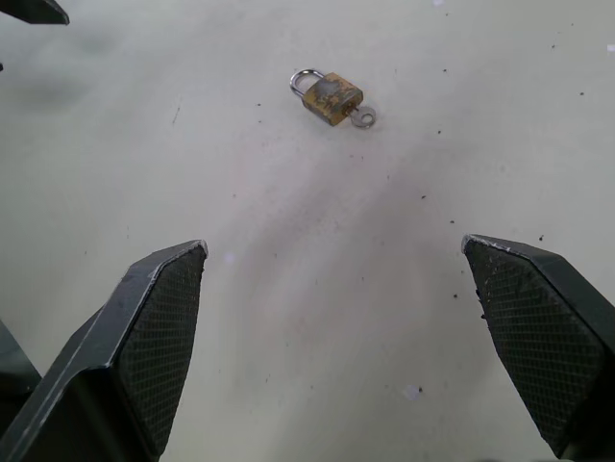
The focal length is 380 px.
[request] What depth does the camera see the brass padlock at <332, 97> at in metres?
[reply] In camera coordinates, the brass padlock at <332, 97> has a depth of 0.180 m.
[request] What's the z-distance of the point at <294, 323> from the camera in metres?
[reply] From the lens, the point at <294, 323> is about 0.142 m away.
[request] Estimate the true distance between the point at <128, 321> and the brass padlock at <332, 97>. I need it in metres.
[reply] Taking depth into account, the point at <128, 321> and the brass padlock at <332, 97> are 0.148 m apart.
